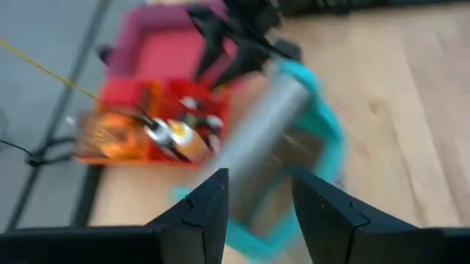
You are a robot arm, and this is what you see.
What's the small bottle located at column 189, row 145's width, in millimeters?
36 millimeters

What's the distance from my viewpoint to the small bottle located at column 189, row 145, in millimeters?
317 millimeters

